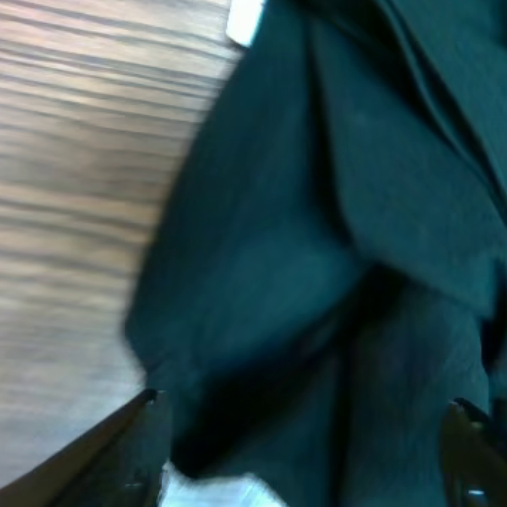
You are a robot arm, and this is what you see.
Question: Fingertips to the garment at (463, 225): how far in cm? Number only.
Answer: 7.8

